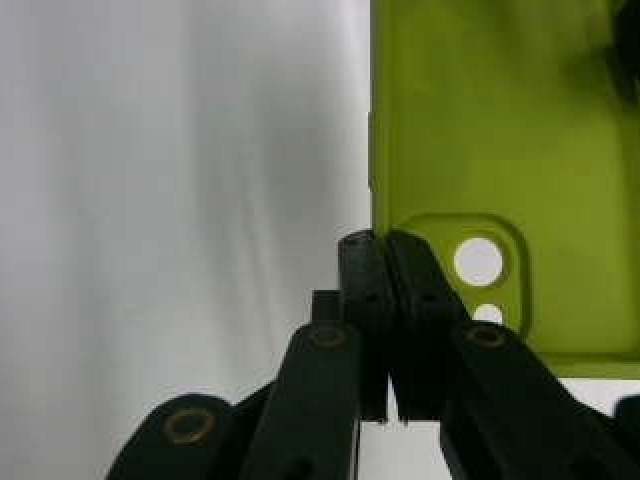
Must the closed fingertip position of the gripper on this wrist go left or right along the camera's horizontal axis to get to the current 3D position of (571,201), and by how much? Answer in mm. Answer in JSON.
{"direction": "right", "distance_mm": 44}

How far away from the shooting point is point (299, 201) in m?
0.191

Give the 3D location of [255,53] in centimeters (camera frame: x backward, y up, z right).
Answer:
(-18.8, 8.1, -2.8)

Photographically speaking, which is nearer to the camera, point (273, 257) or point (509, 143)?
point (509, 143)

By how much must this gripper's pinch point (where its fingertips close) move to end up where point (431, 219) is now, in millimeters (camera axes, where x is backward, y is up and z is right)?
(11, 11, 12)

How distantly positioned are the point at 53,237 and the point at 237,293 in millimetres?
65

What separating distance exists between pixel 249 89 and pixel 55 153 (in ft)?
0.253

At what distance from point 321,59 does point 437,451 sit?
0.198 metres

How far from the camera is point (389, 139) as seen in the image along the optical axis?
10.3cm

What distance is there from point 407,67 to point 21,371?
0.479ft

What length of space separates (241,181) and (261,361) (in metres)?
0.073

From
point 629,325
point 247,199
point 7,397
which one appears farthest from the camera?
point 247,199

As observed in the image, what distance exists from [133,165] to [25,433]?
9.3 cm

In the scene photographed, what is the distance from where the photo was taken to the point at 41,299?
145 millimetres

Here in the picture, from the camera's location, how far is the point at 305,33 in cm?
20.1

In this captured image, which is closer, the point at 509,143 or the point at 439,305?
the point at 439,305

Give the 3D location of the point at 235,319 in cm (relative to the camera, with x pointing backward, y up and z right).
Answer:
(-17.3, -3.1, -3.3)

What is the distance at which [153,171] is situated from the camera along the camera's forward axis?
164mm

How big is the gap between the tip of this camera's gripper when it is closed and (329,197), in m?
0.091

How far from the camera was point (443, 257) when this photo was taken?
0.330ft

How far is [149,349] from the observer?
15.8 cm

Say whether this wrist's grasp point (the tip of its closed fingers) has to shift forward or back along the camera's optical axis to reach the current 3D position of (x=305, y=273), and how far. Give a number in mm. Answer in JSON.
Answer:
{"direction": "forward", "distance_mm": 77}

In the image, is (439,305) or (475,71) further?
(475,71)

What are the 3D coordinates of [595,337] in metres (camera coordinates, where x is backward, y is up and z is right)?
(-0.094, -0.022, 0.062)

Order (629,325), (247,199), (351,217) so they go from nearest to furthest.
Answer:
(629,325) → (247,199) → (351,217)

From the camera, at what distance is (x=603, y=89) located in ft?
0.337

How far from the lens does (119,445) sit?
0.150 metres
